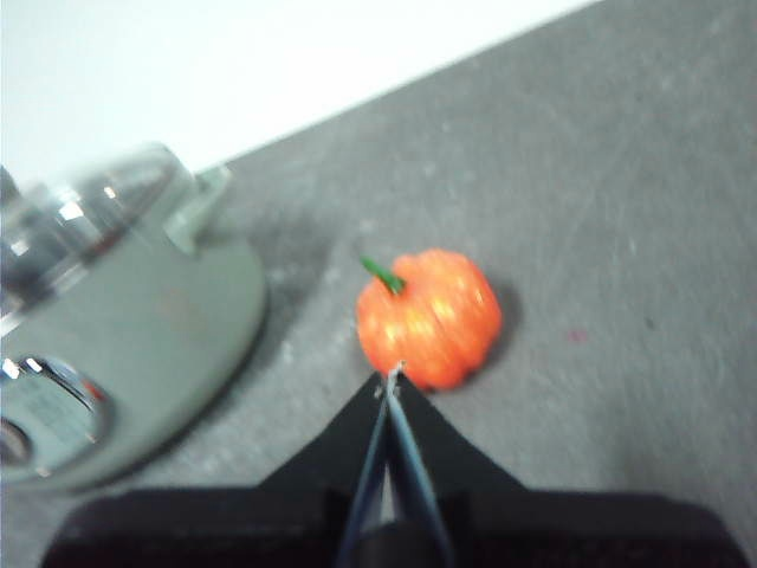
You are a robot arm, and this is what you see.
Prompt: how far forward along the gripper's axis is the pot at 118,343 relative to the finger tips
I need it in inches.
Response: approximately 6.4 in

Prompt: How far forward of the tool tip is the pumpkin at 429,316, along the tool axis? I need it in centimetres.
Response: approximately 14.0 cm

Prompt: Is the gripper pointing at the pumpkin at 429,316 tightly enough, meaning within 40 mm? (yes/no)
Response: no

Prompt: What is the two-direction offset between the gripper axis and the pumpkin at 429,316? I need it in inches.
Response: right: 0.9 in, down: 1.8 in

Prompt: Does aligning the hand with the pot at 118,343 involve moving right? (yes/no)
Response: no

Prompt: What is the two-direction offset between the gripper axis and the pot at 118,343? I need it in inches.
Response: left: 6.2 in, down: 2.9 in

